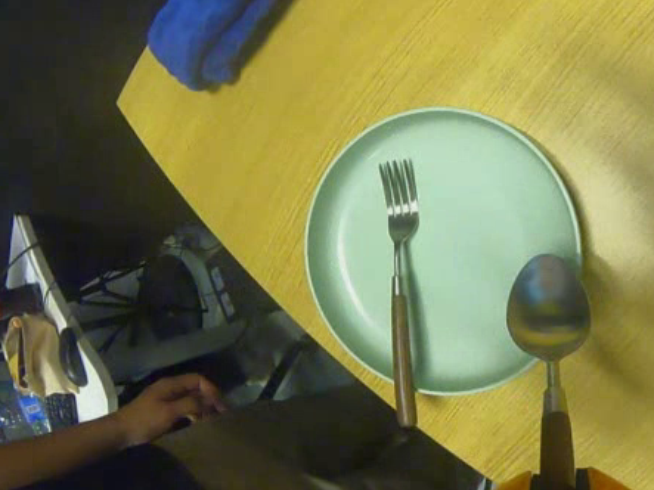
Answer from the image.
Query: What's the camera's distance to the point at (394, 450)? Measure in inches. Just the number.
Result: 22.9
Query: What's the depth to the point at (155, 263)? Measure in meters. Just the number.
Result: 1.662
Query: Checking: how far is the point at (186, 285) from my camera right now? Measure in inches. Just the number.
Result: 66.1
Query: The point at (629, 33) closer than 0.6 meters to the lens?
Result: Yes.
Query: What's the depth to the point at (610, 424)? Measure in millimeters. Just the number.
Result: 270
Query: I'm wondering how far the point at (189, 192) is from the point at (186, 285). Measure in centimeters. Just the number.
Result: 120.2
